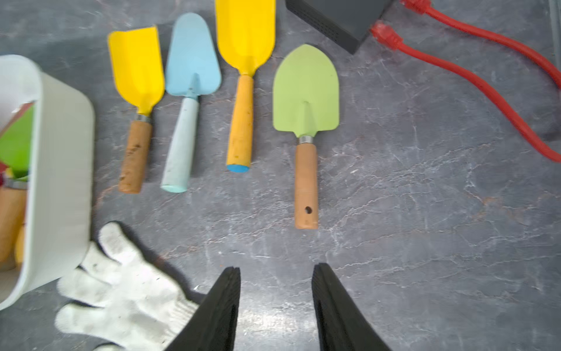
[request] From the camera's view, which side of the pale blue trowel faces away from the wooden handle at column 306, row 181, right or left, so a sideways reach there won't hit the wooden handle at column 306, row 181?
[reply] left
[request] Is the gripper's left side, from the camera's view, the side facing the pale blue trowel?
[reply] yes
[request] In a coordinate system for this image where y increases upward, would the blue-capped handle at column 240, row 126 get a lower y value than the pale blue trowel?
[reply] yes
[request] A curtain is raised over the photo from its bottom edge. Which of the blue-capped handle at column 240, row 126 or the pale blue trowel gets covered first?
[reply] the blue-capped handle
